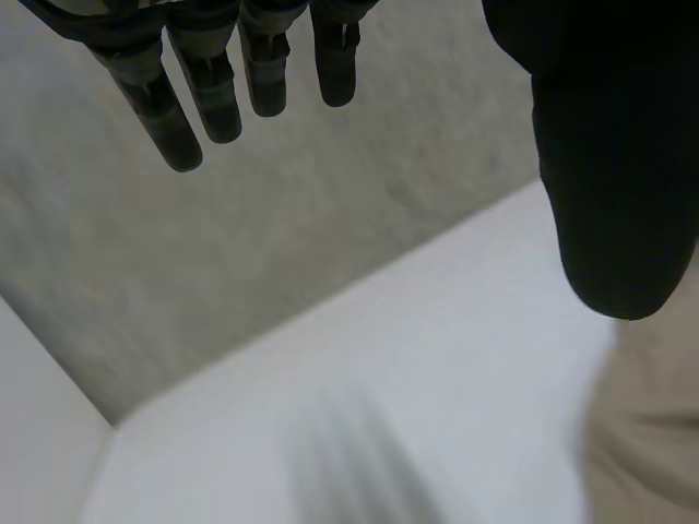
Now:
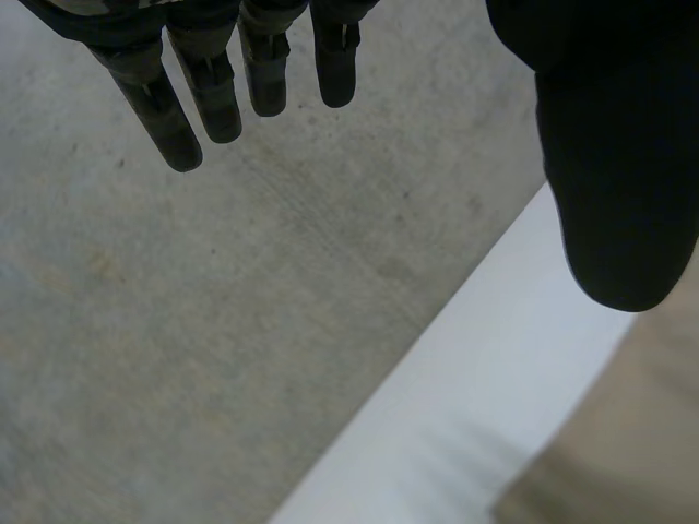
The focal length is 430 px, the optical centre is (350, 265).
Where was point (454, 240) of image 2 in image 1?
[462, 187]
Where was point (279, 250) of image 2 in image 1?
[308, 137]
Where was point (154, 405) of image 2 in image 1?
[159, 232]
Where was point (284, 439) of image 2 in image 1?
[258, 299]
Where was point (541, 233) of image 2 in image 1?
[536, 209]
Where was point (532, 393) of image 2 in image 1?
[474, 329]
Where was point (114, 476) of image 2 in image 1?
[109, 277]
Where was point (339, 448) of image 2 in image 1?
[301, 321]
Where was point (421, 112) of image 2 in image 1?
[482, 58]
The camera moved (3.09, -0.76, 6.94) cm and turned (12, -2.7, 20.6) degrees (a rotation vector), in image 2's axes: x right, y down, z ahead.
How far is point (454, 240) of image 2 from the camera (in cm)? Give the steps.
In image 1: (462, 187)
Lens distortion: small
With the camera's turn undone = (462, 187) rotated by (-12, 2.7, -20.6) degrees = (462, 238)
Disparity in x = 462 - 454 = 8 px, too small to triangulate
Depth by eye: about 71.0 cm
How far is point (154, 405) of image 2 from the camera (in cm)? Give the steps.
In image 1: (159, 232)
Lens distortion: small
With the camera's turn undone = (159, 232) rotated by (-12, 2.7, -20.6) degrees = (195, 387)
Disparity in x = 195 - 154 = 41 px
Pixels from centre = 195 - 350 = -155 px
Depth = (focal length * move right - pixels from centre * move ahead) / disparity = (430 * 3.09 - (-155) * 6.94) / 41 = (1328.7 - (-1075.7)) / 41 = 2404.4 / 41 = 58.6 cm
